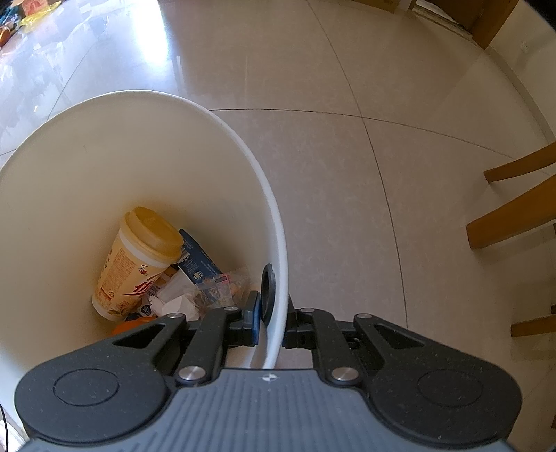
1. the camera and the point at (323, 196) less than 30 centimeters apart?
No.
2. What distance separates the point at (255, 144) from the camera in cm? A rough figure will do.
Around 45 centimeters.
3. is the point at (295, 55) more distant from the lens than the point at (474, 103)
No.
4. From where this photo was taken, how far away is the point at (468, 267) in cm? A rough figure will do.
Around 45 centimeters.
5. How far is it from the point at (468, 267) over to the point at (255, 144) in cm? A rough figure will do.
Around 51 centimeters.
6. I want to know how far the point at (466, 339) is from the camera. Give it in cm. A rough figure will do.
Around 40 centimeters.
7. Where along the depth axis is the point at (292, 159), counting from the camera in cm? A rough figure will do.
Around 45 centimeters.
